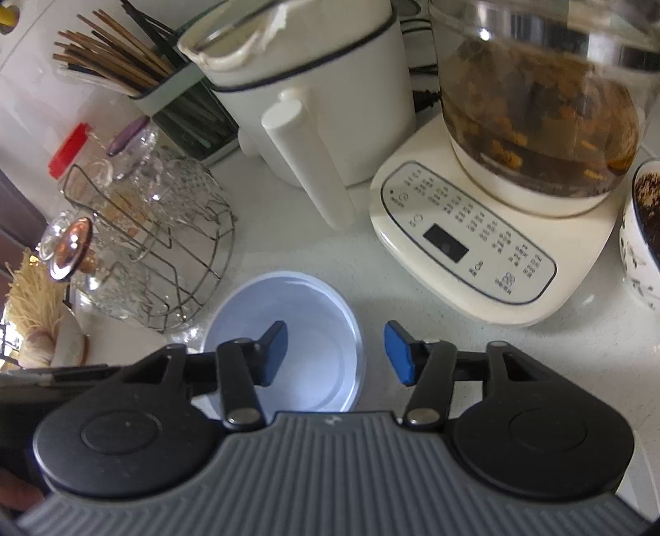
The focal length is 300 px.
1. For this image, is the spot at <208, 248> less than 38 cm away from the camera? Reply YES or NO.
YES
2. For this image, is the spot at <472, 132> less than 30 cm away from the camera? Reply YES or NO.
YES
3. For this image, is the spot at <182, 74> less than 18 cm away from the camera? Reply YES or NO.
NO
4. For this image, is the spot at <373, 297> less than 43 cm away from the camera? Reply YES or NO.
YES
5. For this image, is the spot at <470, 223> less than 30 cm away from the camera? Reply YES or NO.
YES
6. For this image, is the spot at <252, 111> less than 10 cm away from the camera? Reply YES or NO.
NO
